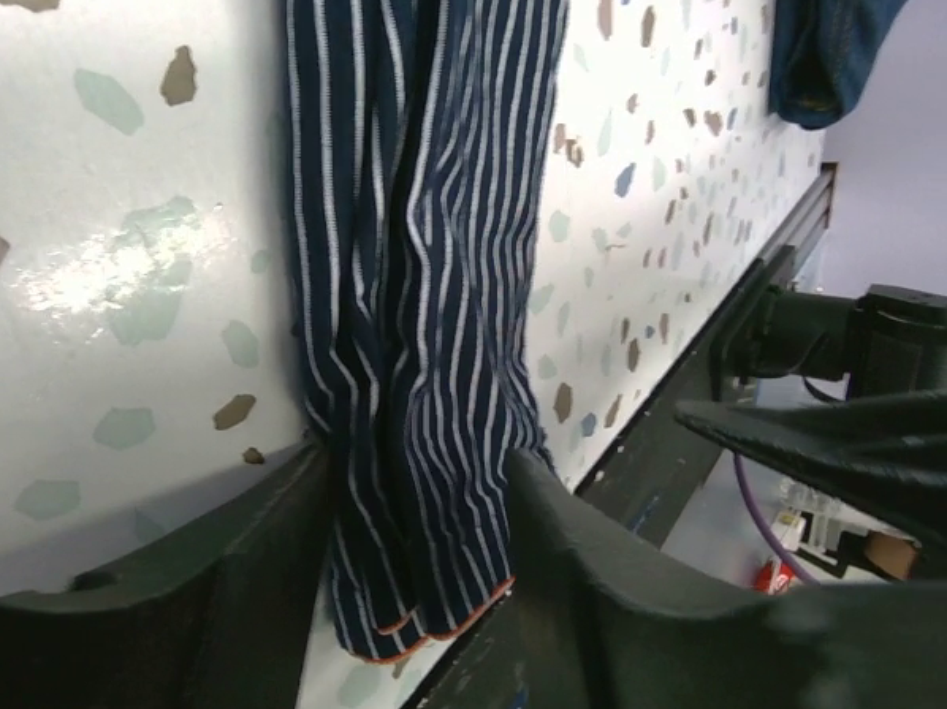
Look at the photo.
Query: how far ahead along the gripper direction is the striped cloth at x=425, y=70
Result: 45 mm.
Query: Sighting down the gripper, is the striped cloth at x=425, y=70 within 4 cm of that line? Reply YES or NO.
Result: NO
